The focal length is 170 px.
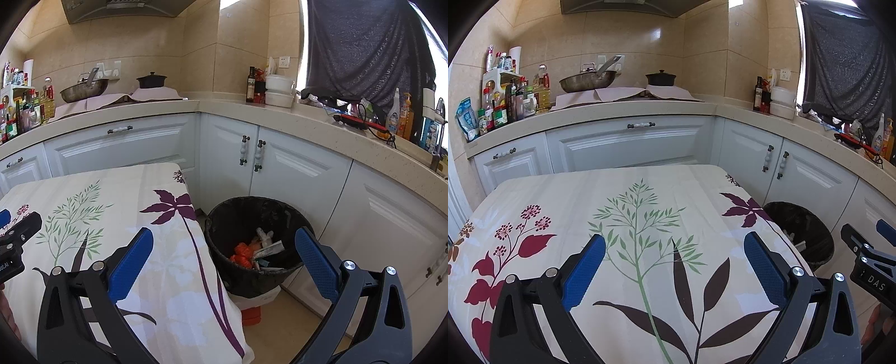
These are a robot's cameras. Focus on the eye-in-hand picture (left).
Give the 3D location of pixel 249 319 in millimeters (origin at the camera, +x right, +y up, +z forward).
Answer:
(93, -525, 491)

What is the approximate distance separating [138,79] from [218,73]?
485mm

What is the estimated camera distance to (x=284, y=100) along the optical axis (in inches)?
34.80

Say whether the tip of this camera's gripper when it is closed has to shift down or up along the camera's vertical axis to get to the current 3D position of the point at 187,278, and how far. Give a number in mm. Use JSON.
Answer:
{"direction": "down", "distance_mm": 90}

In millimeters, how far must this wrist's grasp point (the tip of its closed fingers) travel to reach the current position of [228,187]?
684

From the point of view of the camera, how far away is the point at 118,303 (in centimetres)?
14.0

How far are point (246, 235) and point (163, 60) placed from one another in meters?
1.32

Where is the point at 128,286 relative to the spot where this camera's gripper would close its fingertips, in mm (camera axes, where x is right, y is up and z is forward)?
(-52, -20, -61)

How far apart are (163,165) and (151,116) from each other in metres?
0.35

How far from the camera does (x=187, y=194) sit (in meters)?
0.37

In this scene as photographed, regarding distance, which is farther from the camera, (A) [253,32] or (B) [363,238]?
(A) [253,32]

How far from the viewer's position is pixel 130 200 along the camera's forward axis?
32.8 cm

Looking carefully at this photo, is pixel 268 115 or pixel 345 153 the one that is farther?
pixel 268 115

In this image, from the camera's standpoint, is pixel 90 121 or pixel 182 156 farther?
pixel 182 156

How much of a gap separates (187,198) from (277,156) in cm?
34.0

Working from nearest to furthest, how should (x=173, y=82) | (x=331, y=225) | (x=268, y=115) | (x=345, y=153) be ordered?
(x=345, y=153) → (x=331, y=225) → (x=268, y=115) → (x=173, y=82)

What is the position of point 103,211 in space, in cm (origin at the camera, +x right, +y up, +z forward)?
(-24.8, -6.3, 28.4)

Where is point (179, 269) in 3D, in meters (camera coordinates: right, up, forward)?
(-0.061, -0.119, 0.204)

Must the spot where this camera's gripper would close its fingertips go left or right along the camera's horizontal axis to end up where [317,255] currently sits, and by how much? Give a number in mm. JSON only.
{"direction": "right", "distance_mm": 50}

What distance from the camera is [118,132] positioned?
0.61m

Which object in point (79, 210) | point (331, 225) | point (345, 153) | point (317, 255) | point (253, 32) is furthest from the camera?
point (253, 32)

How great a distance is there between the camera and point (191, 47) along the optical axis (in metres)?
0.95

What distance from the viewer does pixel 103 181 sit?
382 mm

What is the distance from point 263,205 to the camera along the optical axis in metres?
0.50

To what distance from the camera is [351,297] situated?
0.141 feet

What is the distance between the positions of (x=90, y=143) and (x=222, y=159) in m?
0.61

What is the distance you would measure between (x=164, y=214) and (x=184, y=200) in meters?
0.05
